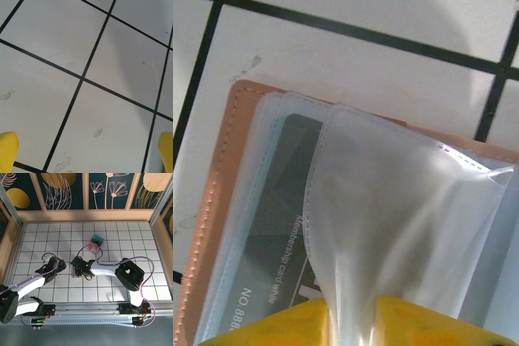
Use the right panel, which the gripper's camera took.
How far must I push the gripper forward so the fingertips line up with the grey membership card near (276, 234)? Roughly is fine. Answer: Looks like 0.02 m.
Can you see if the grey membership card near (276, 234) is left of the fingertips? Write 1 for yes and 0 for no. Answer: 1
